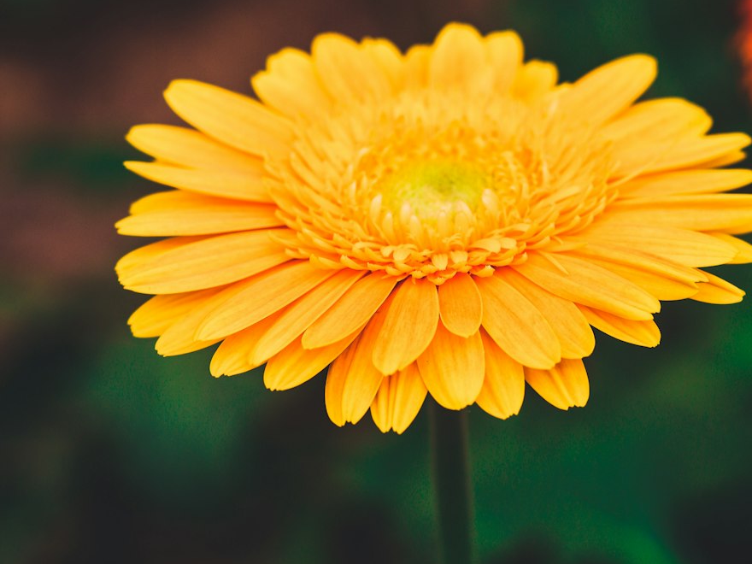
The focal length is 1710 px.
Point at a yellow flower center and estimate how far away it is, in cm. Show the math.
Position in the image: (434, 185)
Edge pixels: (271, 195), (606, 174)
Size in pixels = sqrt((606 - 271)^2 + (195 - 174)^2) = 336 px
Actual size ≈ 5.3 cm
Distance = focal length * actual size / size in pixels = 1710 * 5.3 / 336 = 27.0 cm
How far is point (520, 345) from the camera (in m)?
0.240
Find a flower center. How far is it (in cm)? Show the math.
Position in the image: (436, 190)
Edge pixels: (382, 192), (490, 189)
Size in pixels = sqrt((490 - 382)^2 + (192 - 189)^2) = 108 px
Actual size ≈ 1.7 cm
Distance = focal length * actual size / size in pixels = 1710 * 1.7 / 108 = 26.9 cm
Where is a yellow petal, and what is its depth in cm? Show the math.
Position in the image: (199, 261)
Edge pixels: (118, 274), (281, 249)
Size in pixels = sqrt((281 - 118)^2 + (274 - 249)^2) = 165 px
Actual size ≈ 2.5 cm
Distance = focal length * actual size / size in pixels = 1710 * 2.5 / 165 = 25.9 cm
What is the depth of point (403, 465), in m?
0.367
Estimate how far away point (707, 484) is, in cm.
35.2
